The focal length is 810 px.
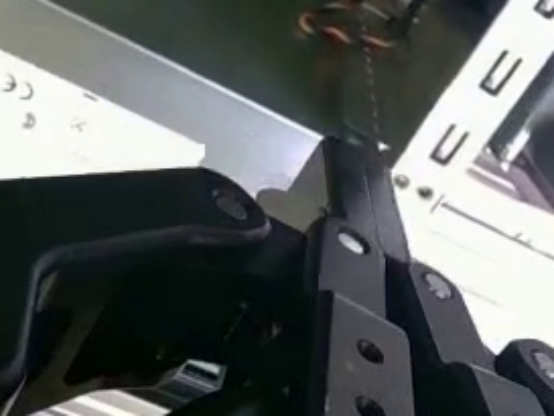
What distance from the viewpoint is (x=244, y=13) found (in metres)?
0.266

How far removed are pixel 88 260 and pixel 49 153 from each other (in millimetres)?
145

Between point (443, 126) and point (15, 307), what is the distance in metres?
0.141

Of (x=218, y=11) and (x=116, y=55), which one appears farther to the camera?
(x=218, y=11)

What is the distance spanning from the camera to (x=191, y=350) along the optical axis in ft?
0.365

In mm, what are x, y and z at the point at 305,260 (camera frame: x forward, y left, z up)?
(110, -4, -7)

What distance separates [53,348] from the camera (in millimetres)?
93

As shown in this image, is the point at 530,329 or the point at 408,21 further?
the point at 530,329

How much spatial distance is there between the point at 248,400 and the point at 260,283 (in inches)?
0.96

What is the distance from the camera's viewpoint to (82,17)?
20.6 cm

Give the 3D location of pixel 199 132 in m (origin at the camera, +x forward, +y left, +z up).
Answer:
(0.220, 0.021, 0.020)

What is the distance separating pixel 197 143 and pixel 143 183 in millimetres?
120

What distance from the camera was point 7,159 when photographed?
229 millimetres

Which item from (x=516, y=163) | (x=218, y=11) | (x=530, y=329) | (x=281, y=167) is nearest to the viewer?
(x=281, y=167)

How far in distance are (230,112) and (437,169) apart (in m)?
0.057

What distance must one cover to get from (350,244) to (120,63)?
0.116m

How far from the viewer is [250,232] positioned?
107 millimetres

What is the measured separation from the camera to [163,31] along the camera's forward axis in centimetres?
22.3

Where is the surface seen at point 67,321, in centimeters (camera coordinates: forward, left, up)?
(9.3, 2.4, -1.3)

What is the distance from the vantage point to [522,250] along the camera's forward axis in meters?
0.420

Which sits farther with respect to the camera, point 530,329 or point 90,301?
point 530,329

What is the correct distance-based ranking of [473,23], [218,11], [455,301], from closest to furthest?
[455,301] → [473,23] → [218,11]

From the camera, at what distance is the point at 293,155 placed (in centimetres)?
22.1
